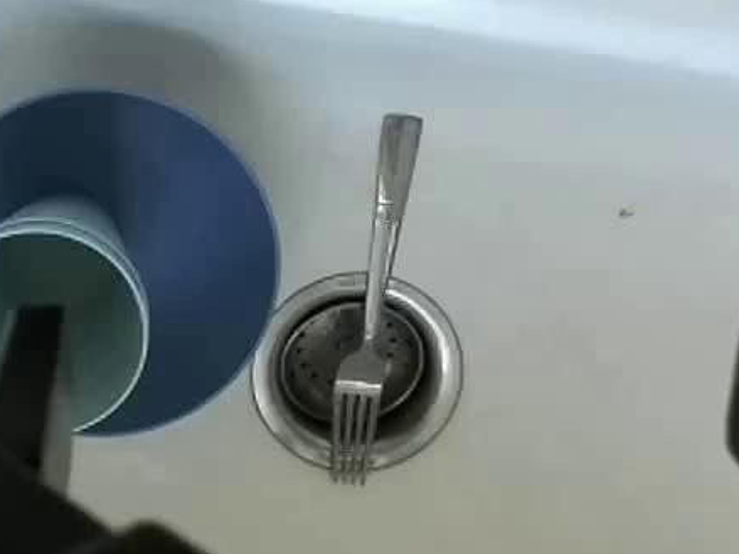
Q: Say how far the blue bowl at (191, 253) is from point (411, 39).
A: Approximately 156 mm.
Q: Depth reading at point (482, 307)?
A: Point (482, 307) sits about 675 mm away.
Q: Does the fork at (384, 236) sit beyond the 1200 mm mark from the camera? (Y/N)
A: N.
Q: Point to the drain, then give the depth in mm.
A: (281, 388), 683 mm
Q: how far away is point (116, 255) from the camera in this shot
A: 477 mm.
